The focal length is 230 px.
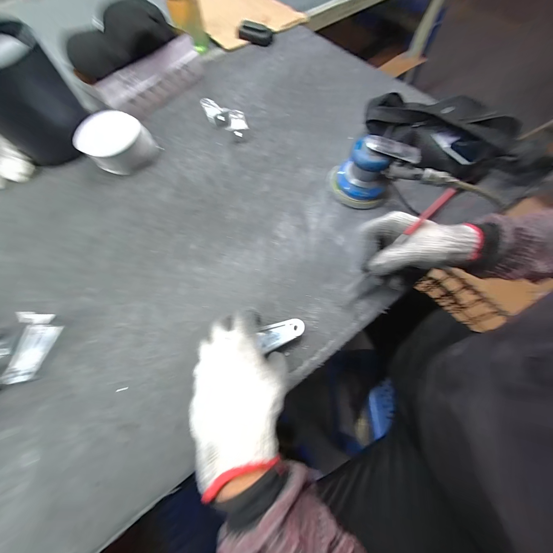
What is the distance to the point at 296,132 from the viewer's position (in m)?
0.532

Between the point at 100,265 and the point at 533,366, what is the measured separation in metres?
0.577

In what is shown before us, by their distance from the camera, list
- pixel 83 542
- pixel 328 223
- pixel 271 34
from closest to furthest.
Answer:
pixel 83 542
pixel 328 223
pixel 271 34

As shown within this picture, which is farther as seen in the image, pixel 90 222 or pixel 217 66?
pixel 217 66

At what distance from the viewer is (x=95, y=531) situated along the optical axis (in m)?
0.266

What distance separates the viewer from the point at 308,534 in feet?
0.604

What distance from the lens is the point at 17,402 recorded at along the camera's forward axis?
324 mm

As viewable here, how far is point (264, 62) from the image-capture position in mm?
649

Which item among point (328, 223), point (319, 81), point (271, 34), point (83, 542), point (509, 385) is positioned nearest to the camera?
point (509, 385)

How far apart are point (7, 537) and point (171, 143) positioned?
0.661 m

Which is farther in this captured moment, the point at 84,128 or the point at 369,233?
the point at 84,128

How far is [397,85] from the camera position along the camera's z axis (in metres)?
0.600

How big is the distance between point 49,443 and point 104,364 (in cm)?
10.6

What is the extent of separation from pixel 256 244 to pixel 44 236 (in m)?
0.403

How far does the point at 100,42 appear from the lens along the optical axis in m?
0.480

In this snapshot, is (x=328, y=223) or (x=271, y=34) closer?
(x=328, y=223)

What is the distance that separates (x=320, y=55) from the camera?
25.66 inches

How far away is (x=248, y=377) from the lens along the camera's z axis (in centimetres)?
23.1

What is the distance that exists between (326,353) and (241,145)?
0.467m

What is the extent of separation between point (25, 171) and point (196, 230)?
0.413 metres

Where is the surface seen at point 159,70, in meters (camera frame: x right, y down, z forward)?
(-0.272, -0.480, 0.546)

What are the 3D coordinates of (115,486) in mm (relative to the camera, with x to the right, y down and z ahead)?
(-197, 256, 286)

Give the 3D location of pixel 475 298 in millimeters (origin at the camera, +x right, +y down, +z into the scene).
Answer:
(581, 63, 684)
